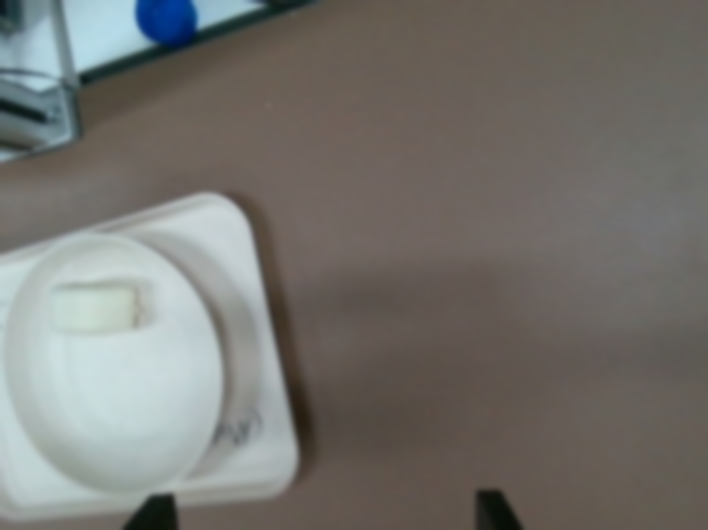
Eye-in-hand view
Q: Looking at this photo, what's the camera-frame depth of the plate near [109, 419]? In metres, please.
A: 0.407
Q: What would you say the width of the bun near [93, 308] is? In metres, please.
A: 0.034
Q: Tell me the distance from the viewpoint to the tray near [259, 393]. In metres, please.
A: 0.365
